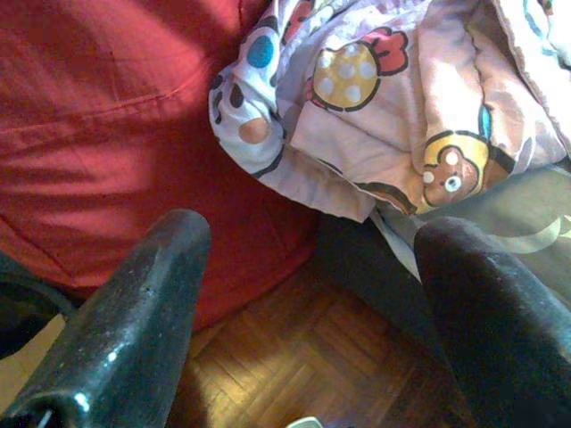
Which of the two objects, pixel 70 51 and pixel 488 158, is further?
pixel 488 158

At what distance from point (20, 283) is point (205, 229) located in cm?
40.0

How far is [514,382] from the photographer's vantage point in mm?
62

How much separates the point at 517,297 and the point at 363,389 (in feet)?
1.98

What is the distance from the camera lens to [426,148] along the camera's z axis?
0.28 metres

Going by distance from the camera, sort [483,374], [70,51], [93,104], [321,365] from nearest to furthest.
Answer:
[483,374], [70,51], [93,104], [321,365]

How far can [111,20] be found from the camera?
219 mm

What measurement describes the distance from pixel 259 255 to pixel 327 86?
328 mm

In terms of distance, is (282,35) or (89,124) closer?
(89,124)

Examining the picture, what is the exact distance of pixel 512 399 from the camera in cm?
6.2

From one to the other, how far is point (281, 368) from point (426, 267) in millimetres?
570

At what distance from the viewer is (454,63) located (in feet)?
0.94

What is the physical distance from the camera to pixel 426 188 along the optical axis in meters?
0.28

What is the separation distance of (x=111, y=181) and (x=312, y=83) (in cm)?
20.3

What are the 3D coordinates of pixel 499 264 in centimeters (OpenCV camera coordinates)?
(4.3, 1.0, 7.0)

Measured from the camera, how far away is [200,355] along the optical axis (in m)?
0.62

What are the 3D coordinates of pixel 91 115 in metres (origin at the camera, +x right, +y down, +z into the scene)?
(-0.141, -0.074, 0.261)

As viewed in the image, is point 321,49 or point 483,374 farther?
point 321,49

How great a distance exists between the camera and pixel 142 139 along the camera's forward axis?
0.32 meters

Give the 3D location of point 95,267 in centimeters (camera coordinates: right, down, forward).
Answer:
(-20.8, 5.6, 39.5)

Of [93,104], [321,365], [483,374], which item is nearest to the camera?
[483,374]

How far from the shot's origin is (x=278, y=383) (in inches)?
23.51

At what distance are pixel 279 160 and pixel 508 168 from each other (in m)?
0.20
